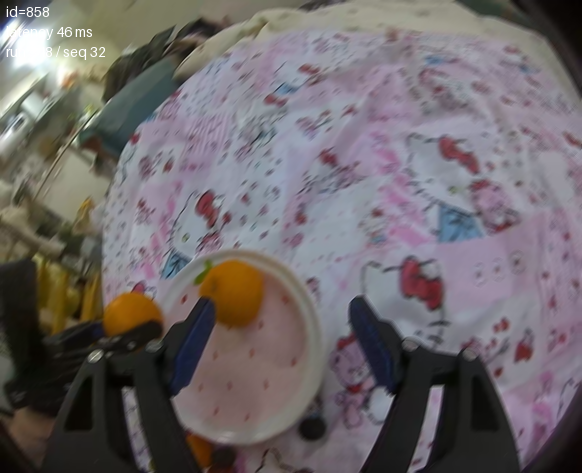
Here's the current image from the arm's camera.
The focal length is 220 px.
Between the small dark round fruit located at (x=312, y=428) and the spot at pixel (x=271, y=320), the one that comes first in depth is the small dark round fruit located at (x=312, y=428).
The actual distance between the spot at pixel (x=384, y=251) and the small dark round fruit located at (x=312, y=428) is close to 6.3 in.
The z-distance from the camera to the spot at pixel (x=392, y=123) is 9.1 in.
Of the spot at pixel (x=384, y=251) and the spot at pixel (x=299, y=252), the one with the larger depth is the spot at pixel (x=299, y=252).
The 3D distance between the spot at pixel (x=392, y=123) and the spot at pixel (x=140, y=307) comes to 13.7 in.
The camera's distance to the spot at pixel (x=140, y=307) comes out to 6.6 in.
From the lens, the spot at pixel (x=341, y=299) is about 7.1 in away.
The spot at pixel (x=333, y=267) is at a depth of 7.7 in.
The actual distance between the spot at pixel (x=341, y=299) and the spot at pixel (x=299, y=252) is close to 2.5 in.
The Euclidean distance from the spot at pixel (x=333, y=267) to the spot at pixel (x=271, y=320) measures 3.0 in.
